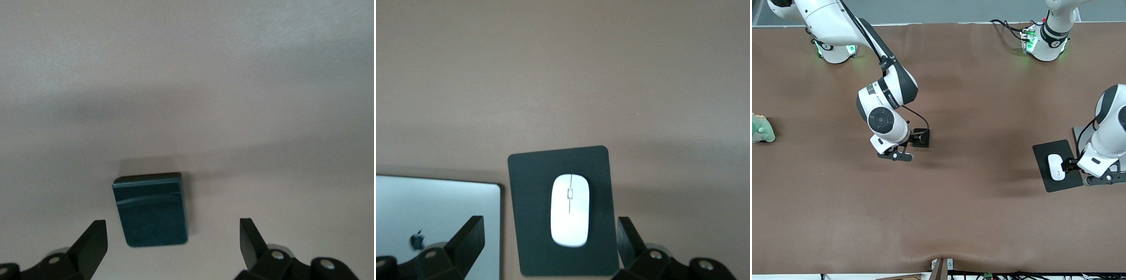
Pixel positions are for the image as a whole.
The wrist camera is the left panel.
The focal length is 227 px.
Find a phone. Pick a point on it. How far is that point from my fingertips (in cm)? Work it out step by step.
Where the fingertips would meet: at (173, 222), depth ≈ 16.4 cm
Phone: at (151, 210), depth ≈ 23.2 cm
Ahead = object depth - fingertip depth = 23.2 - 16.4 = 6.8 cm
Right of the fingertips ≈ -2.7 cm
Down from the fingertips ≈ 1.2 cm
Distance = sqrt(ahead^2 + right^2 + down^2) = sqrt(6.8^2 + (-2.7)^2 + 1.2^2) = 7.4 cm
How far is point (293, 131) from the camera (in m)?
0.222
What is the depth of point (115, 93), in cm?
21.4
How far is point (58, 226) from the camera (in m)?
0.263
